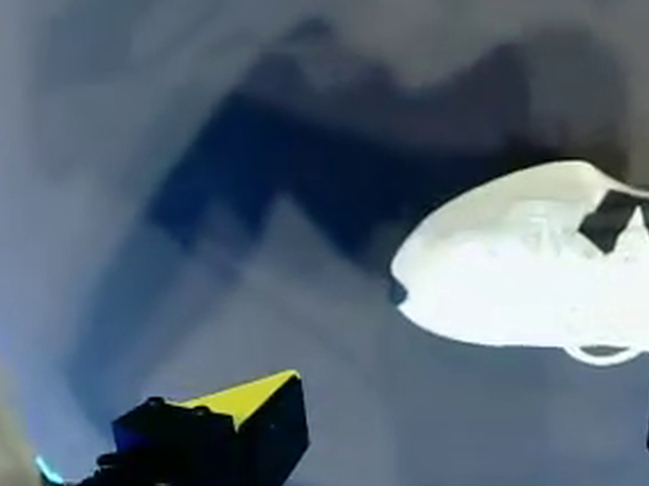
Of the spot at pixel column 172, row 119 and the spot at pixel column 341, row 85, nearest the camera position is the spot at pixel column 341, row 85.
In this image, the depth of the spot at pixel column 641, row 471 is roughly 33.5 centimeters.
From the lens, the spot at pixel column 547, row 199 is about 25.7 centimeters away.
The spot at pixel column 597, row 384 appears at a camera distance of 32.2 centimeters.
